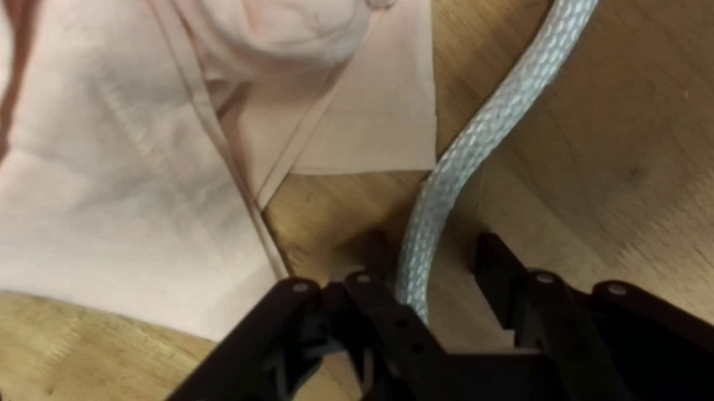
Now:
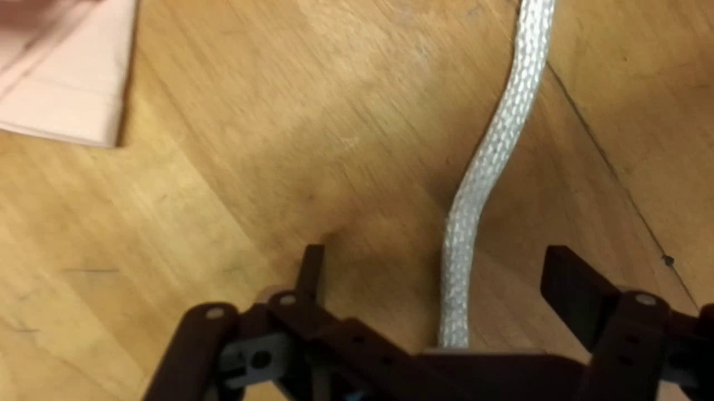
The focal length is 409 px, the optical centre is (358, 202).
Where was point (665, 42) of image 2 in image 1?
out of view
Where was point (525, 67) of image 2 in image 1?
out of view
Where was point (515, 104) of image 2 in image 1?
out of view
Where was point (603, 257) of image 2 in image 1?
out of view
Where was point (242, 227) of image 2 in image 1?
[561, 218]
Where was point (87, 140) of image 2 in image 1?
[408, 168]
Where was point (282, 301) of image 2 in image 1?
on the gripper
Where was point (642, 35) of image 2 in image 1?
out of view
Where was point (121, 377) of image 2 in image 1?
hidden
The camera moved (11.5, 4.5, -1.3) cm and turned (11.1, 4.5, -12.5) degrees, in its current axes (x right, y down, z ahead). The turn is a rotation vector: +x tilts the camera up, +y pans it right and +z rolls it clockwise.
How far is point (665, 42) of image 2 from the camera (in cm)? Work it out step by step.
Match in image 1: out of view, so can't triangulate
Depth by eye ≈ 18.1 cm
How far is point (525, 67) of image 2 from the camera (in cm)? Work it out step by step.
Match in image 1: out of view, so can't triangulate
Depth by eye ≈ 17.7 cm
